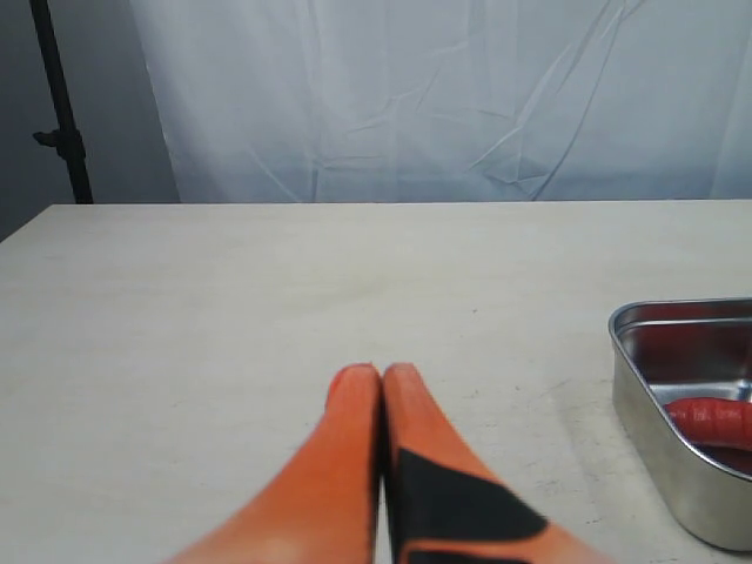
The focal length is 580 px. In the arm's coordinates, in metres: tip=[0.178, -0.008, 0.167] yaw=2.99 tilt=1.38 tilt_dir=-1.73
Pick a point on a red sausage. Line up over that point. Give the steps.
Red sausage: pixel (711, 422)
Spot straight below the gripper: below the picture
Offset right in the picture ≈ 0.201 m
Offset up in the picture ≈ 0.159 m
Picture right, in the arm's axes = (cos(yaw), sin(yaw)) = (cos(2.99), sin(2.99)) = (-0.989, 0.151)
Picture up, in the arm's axes = (-sin(yaw), cos(yaw)) = (-0.151, -0.989)
Move = offset right × picture right + offset up × picture up = 0.201 × (-0.989, 0.151) + 0.159 × (-0.151, -0.989) = (-0.223, -0.127) m
Target = tip + move = (0.178, -0.008) + (-0.223, -0.127) = (-0.045, -0.135) m
Length of the move = √((-0.223)² + (-0.127)²) = 0.257 m
Lined up before the move (within 0.02 m)? 0.257 ≥ 0.02, so no
